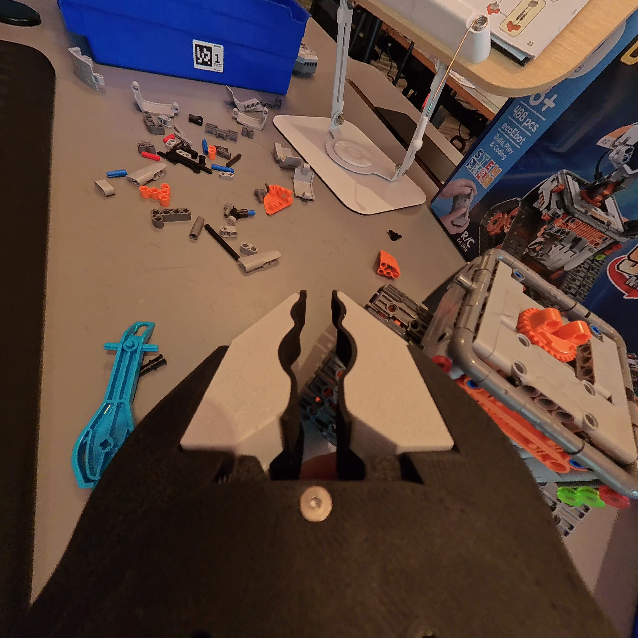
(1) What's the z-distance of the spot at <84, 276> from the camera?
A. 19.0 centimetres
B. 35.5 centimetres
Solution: A. 19.0 centimetres
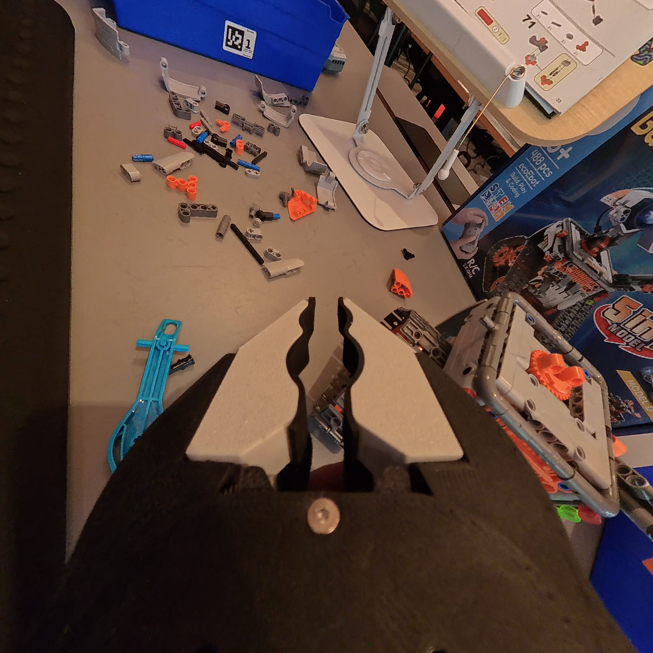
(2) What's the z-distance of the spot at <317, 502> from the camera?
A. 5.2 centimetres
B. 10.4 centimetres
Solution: A. 5.2 centimetres
